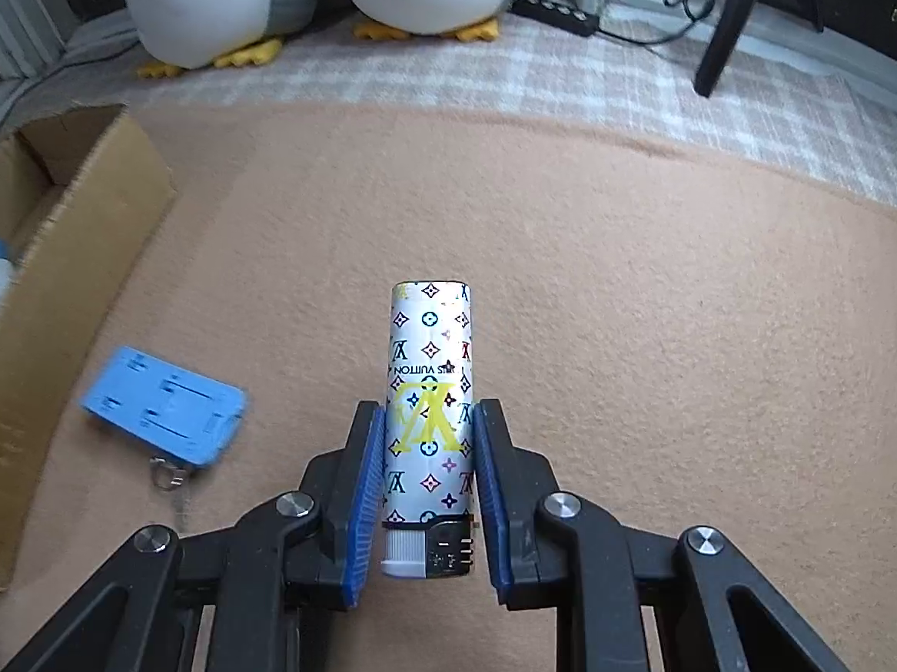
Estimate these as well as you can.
Was the camera aimed too far right to have the cardboard box at 72,190 centred? Answer: Yes.
Pushed sideways the short way to the frame's border, which border does the cardboard box at 72,190 hit, right or left? Answer: Left.
